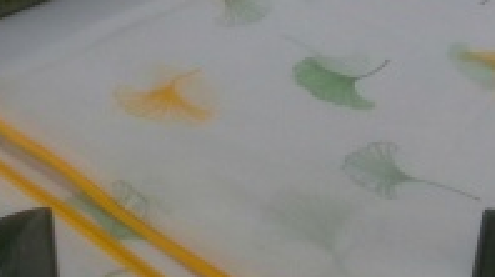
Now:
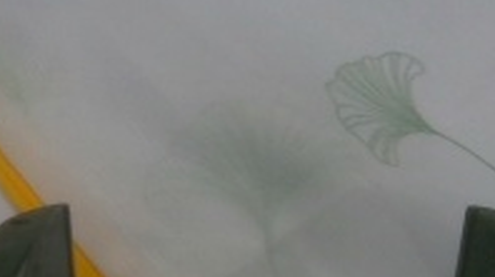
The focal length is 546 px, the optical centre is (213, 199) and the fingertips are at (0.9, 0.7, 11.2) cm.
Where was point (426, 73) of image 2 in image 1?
[399, 149]
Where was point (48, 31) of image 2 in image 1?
[174, 173]
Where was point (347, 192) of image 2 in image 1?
[372, 220]
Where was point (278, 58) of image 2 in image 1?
[308, 159]
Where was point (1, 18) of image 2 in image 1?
[147, 172]
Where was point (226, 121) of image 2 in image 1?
[290, 197]
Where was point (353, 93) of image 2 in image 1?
[359, 168]
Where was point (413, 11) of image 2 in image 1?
[380, 117]
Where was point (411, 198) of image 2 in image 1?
[412, 216]
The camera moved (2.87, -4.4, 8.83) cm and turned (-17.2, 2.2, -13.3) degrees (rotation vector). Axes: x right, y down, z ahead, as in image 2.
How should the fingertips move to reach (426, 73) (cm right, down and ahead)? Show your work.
Match in image 1: (399, 149)
Lens distortion: small
Corrected for the turn = (399, 149) rotated by (17.2, -2.2, 13.3) degrees = (413, 23)
Parallax in y = 23 − 73 = -50 px
Pixels from centre = 23 − 199 = -176 px
Depth = (focal length × move down − pixels from centre × move ahead) ÷ parallax = (546 × (-4.4) − (-176) × 8.83) ÷ (-50) = (-2402.4 − (-1554.08)) ÷ (-50) = -848.32 ÷ (-50) = 17.0 cm
Right of the camera = (x − centre x) × depth ÷ focal length = (426 − 213) × 17.0 ÷ 546 = 6.6 cm
Down from the camera = (y − centre y) × depth ÷ focal length = (73 − 199) × 17.0 ÷ 546 = -3.9 cm
From the fingertips = (right, down, depth) − fingertips = (6.6, -3.9, 17.0) − (0.9, 0.7, 11.2) = (5.7, -4.6, 5.8) cm
If I closed now, would that point be between the fingertips? no
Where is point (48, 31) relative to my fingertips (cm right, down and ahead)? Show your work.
Match in image 1: (174, 173)
Lens distortion: small
Corrected for the turn = (174, 173) rotated by (17.2, -2.2, 13.3) degrees = (177, -9)
Parallax in x = 177 − 48 = 129 px
Pixels from centre = 177 − 213 = -36 px
Depth = (focal length × move right − pixels from centre × move ahead) ÷ parallax = (546 × 2.87 − (-36) × 8.83) ÷ 129 = (1567.02 − (-317.88)) ÷ 129 = 1884.9 ÷ 129 = 14.6 cm
Right of the camera = (x − centre x) × depth ÷ focal length = (48 − 213) × 14.6 ÷ 546 = -4.4 cm
Down from the camera = (y − centre y) × depth ÷ focal length = (31 − 199) × 14.6 ÷ 546 = -4.5 cm
From the fingertips = (right, down, depth) − fingertips = (-4.4, -4.5, 14.6) − (0.9, 0.7, 11.2) = (-5.3, -5.2, 3.4) cm
If I closed now, would that point be between the fingertips? no
